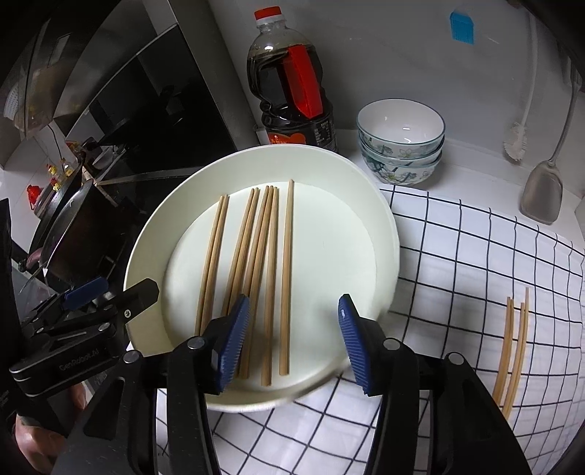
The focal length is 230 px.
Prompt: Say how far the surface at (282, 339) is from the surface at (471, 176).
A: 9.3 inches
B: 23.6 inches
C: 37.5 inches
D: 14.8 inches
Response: D

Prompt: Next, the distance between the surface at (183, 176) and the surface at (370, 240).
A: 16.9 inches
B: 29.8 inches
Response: A

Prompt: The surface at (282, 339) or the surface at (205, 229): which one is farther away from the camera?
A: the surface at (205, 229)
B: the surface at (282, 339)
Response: A

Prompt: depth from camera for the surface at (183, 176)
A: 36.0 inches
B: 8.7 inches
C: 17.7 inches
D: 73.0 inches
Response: C

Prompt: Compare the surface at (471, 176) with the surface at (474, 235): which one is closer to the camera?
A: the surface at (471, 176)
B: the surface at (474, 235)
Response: B

